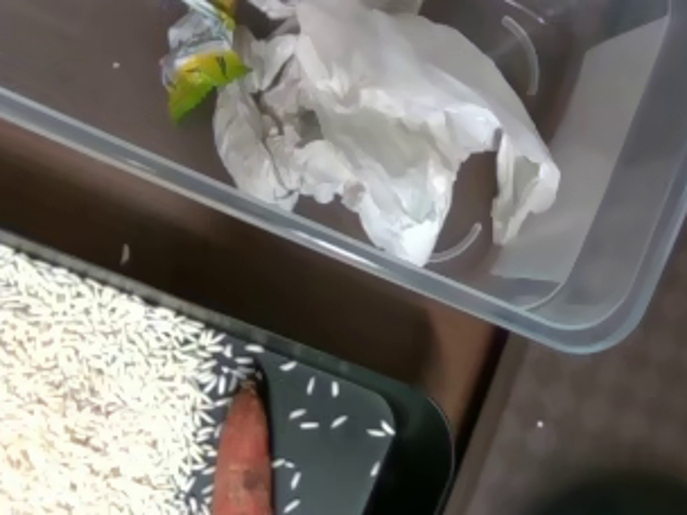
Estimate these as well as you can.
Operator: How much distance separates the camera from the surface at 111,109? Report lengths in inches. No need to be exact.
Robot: 10 inches
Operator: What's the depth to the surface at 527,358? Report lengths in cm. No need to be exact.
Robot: 28 centimetres
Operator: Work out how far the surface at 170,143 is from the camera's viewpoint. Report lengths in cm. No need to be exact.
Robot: 26 centimetres
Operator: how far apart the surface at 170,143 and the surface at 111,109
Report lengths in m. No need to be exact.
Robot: 0.02 metres
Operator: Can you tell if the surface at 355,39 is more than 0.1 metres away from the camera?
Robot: yes
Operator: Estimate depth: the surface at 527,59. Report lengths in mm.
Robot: 282 millimetres
